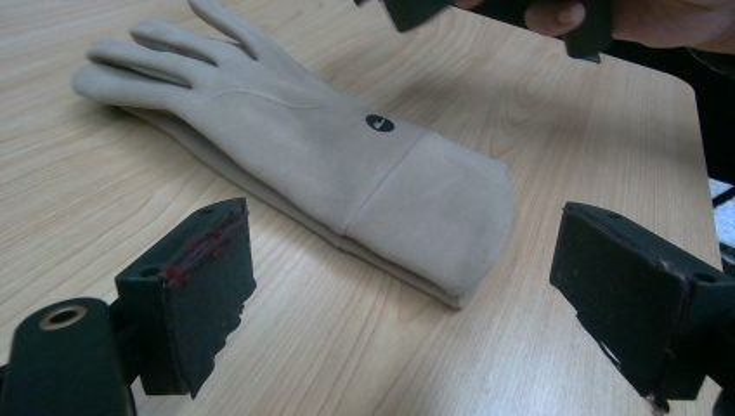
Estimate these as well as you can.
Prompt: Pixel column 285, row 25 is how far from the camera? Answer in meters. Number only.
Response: 0.330

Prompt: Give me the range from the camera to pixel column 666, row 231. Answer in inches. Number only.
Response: 8.0

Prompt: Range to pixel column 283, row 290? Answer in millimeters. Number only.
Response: 153

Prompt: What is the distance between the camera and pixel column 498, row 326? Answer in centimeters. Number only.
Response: 15.2

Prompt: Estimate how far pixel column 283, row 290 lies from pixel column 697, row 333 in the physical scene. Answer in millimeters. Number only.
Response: 128

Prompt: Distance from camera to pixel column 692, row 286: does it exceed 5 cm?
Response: yes

